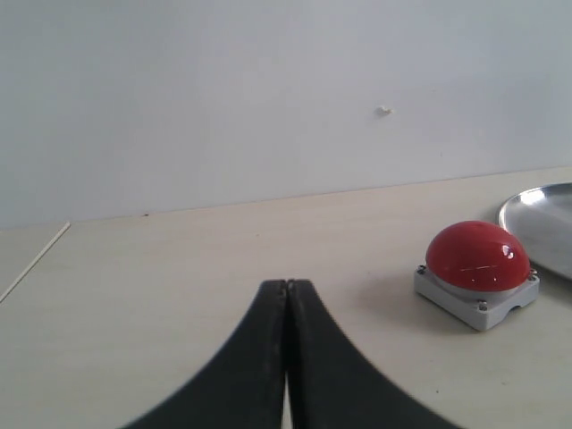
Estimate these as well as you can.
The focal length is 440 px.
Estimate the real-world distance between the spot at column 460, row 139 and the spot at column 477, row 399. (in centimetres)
42.8
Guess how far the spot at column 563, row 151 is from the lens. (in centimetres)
68.6
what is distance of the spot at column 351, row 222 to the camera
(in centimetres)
61.9
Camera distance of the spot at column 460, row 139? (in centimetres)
67.3
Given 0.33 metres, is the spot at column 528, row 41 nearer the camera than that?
no
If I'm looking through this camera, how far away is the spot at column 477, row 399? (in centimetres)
33.8
